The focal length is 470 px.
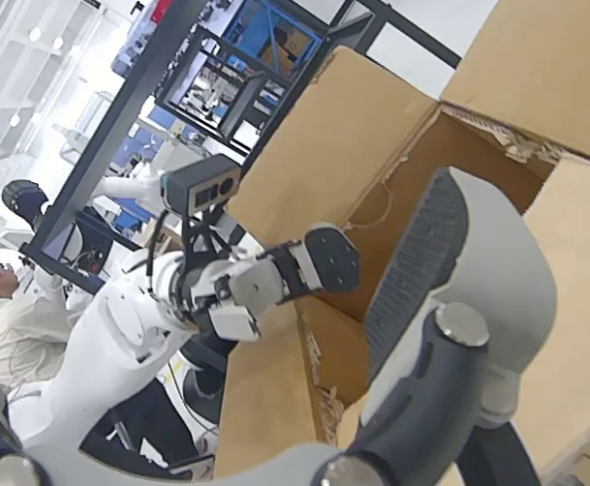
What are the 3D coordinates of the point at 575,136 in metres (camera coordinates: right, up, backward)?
(0.149, 0.055, -0.274)

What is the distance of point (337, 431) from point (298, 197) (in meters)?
0.229

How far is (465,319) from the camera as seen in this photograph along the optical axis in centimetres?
8.6

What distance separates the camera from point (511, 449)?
9.6 cm

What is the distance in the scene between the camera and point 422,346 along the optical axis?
84 mm

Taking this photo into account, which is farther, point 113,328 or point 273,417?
point 113,328

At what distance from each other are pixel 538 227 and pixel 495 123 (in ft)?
0.351

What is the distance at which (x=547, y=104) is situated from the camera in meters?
0.303

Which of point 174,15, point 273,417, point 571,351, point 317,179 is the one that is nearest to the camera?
point 571,351

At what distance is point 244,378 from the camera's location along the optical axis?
1.585 ft

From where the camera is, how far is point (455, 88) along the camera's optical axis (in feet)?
1.358

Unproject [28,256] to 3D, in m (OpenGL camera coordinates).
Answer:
(-0.493, -0.045, -0.809)

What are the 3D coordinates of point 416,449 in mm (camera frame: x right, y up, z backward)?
(15, -28, -73)

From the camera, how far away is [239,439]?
1.389 ft

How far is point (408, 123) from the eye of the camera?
0.462 m

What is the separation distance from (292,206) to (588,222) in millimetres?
304

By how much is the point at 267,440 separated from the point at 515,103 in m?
0.302

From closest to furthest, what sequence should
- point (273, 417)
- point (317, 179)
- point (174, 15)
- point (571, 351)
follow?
point (571, 351), point (273, 417), point (317, 179), point (174, 15)

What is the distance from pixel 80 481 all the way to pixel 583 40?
33.9cm

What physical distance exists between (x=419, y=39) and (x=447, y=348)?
94.0cm

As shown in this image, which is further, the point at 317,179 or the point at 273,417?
the point at 317,179

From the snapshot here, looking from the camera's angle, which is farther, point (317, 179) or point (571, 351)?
point (317, 179)

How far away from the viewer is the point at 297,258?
1.358ft
